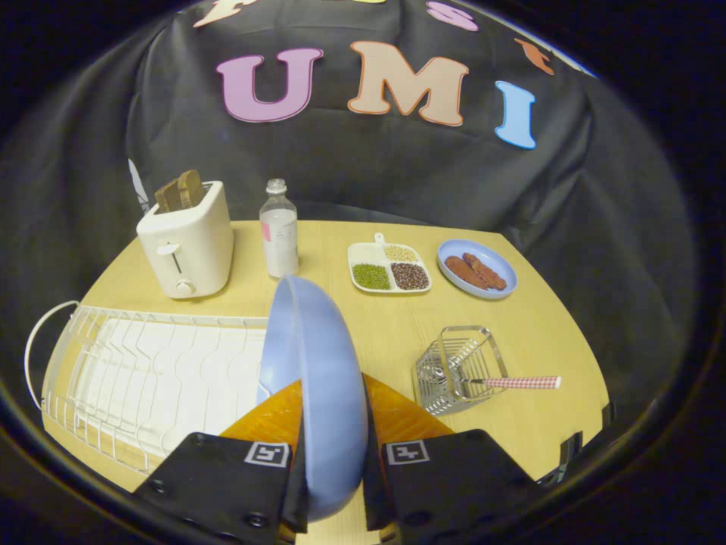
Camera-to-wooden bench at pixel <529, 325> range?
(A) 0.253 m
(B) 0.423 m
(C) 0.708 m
(B)
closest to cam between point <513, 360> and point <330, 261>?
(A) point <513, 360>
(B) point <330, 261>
(A)
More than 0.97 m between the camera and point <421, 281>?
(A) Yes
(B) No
(B)
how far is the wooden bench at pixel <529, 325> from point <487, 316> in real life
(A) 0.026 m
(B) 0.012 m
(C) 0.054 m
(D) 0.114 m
(D)
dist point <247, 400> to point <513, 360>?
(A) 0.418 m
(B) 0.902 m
(A)
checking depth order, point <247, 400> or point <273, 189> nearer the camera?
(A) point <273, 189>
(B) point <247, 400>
(B)
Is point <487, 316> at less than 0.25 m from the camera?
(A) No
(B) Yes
(A)
